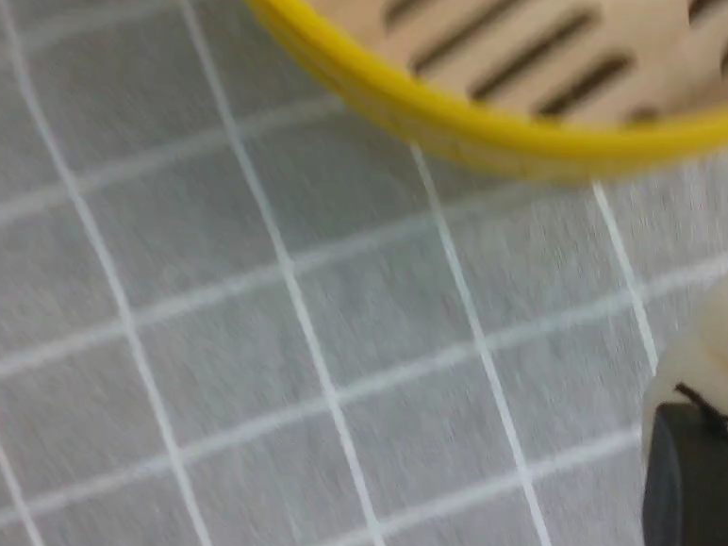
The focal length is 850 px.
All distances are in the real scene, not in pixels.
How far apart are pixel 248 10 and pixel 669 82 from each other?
4.68 inches

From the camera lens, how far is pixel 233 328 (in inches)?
10.21

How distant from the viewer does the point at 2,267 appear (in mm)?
254

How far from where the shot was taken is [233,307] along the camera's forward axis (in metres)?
0.26

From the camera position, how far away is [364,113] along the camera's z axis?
9.29 inches

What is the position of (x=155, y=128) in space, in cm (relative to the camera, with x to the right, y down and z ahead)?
(-5.8, -4.1, 24.8)

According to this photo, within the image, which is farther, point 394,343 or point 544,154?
point 394,343

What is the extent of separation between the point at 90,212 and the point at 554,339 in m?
0.14

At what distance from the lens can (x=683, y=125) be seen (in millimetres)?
176

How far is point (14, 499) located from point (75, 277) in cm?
6.8

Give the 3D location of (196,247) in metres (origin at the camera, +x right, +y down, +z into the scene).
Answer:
(-0.048, -0.008, 0.256)

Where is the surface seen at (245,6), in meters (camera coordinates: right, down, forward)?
(-0.033, -0.076, 0.246)

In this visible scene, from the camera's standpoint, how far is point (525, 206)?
25.5cm

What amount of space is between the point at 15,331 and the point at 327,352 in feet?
0.29

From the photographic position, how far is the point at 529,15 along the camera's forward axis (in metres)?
0.22

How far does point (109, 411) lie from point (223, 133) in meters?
0.09

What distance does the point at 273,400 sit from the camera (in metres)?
0.26

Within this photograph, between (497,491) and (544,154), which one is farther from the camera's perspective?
(497,491)

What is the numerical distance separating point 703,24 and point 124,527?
8.64 inches

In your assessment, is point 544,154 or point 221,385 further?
point 221,385

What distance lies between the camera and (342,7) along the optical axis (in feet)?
0.73
